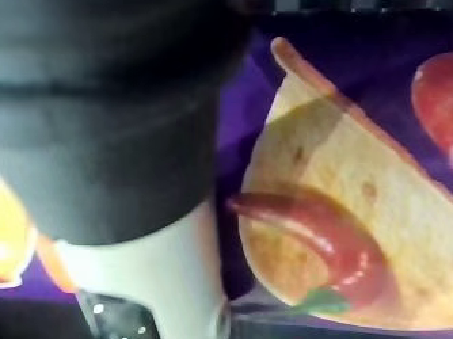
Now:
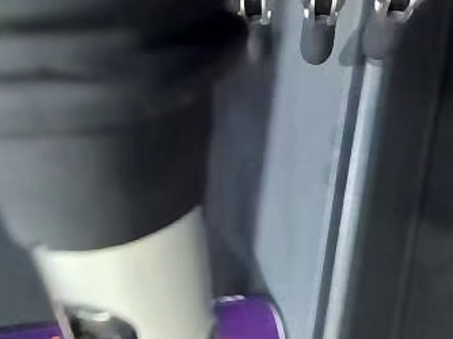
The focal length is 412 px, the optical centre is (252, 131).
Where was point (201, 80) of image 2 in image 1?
on the gripper
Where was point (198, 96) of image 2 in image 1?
on the gripper
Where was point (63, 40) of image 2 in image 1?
on the gripper
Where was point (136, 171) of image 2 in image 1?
on the gripper
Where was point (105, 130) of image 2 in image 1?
on the gripper
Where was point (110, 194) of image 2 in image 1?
on the gripper
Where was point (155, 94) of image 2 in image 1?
on the gripper
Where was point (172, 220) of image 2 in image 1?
on the gripper
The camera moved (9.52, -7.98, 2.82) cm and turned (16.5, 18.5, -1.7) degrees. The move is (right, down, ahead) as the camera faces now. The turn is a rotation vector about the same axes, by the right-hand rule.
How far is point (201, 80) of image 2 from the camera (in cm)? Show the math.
In image 1: it moves with the camera, so can't triangulate
Depth ~ 7.1 cm
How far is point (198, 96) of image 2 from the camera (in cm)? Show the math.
In image 1: it moves with the camera, so can't triangulate
Depth ~ 7.4 cm
